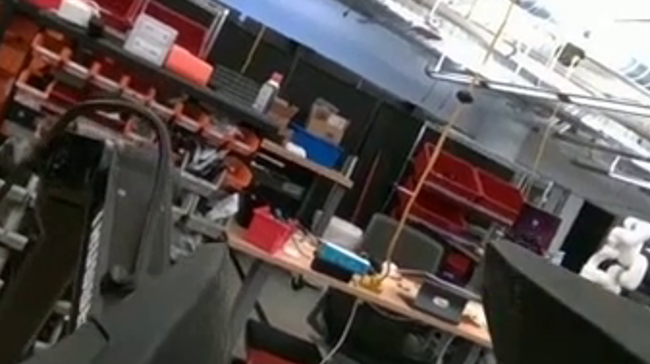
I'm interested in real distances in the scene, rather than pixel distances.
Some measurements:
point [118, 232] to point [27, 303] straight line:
0.7 feet
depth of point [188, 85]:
6.9 feet
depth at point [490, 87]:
17.4 feet
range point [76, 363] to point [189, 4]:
14.0 feet
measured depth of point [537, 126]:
17.9 feet
